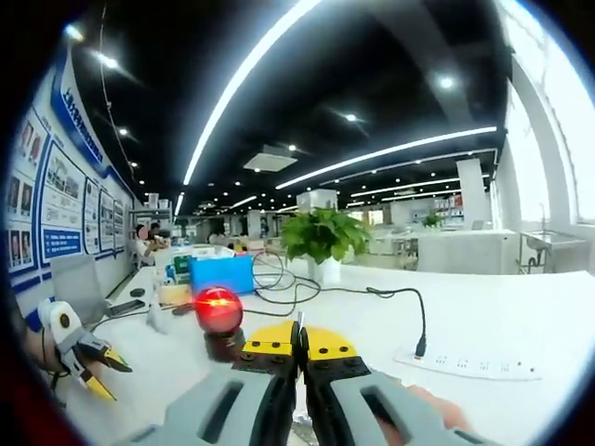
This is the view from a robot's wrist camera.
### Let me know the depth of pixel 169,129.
Around 96.5 inches

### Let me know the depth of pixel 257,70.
Around 68.9 inches

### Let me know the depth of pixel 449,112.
Around 86.4 inches

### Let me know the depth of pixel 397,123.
Around 111.8 inches

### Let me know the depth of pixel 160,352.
Around 10.1 inches

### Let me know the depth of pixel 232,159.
Around 163.8 inches

